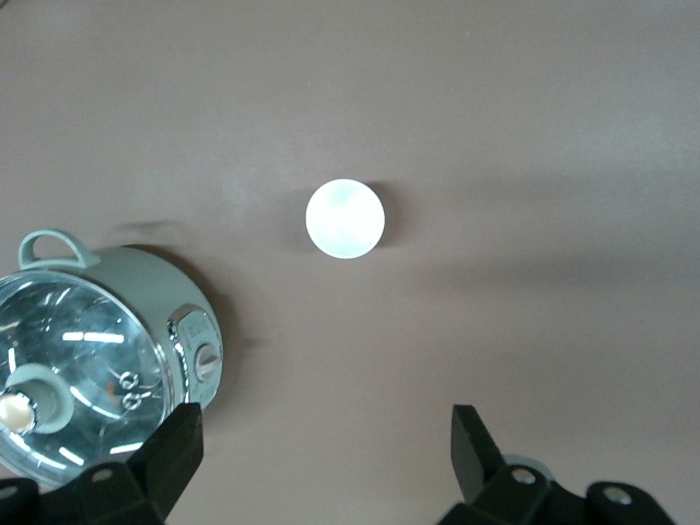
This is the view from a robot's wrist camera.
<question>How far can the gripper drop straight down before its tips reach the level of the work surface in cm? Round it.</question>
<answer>35 cm</answer>
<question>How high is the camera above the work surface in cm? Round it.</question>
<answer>49 cm</answer>
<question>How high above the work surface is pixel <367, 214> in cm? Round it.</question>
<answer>8 cm</answer>
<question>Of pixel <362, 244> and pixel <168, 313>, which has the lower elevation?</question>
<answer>Pixel <362, 244></answer>
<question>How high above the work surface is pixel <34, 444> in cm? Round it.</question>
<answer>12 cm</answer>
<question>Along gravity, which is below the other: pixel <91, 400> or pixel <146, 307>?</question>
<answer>Pixel <91, 400></answer>
